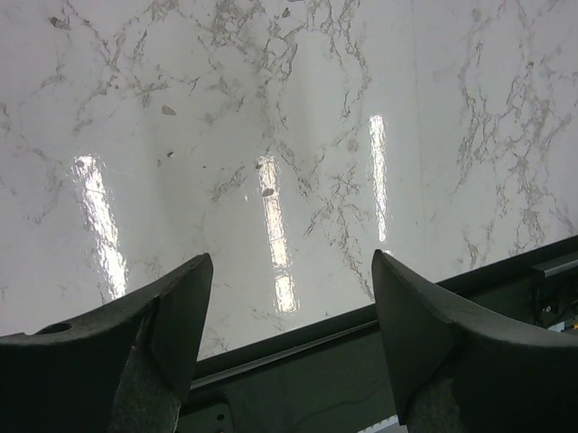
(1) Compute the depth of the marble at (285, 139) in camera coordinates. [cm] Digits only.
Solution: 31.0
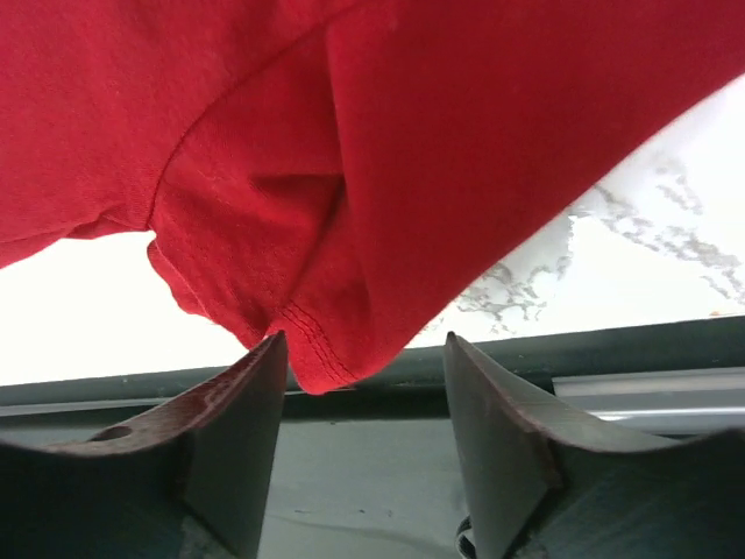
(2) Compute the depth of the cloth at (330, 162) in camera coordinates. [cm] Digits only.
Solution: 13.2
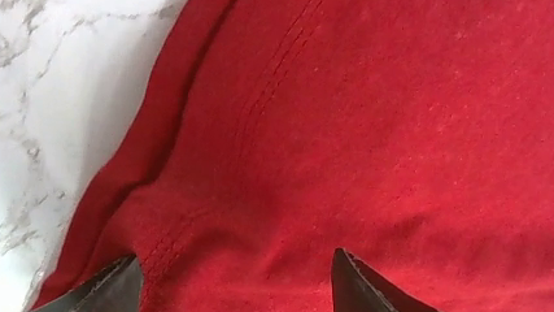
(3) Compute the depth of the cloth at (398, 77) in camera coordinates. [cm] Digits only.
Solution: 15.2
